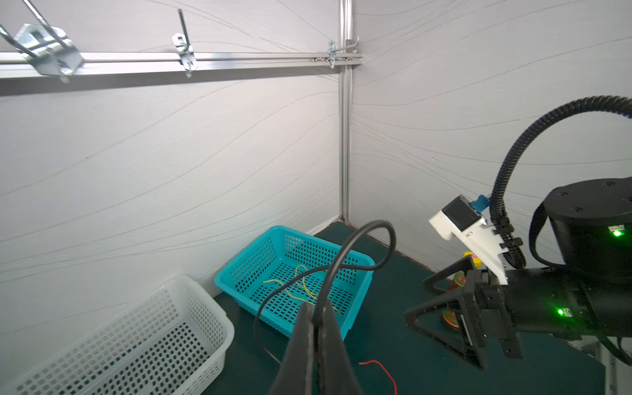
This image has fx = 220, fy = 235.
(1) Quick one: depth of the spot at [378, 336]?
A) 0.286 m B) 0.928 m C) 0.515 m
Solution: C
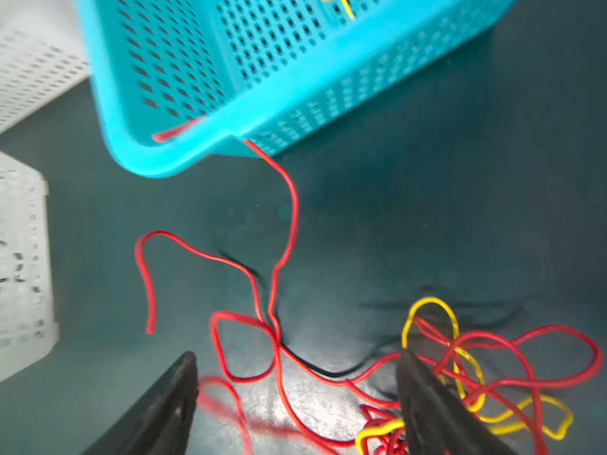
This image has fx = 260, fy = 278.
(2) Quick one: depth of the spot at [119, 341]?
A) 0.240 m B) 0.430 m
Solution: A
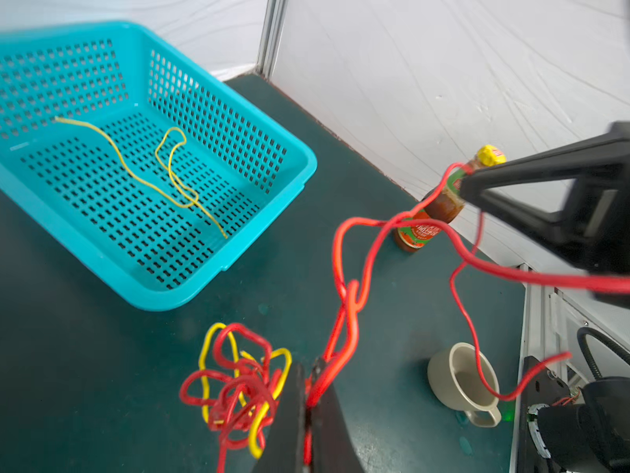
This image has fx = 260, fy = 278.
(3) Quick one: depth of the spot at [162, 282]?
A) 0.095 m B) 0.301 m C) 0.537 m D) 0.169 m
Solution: B
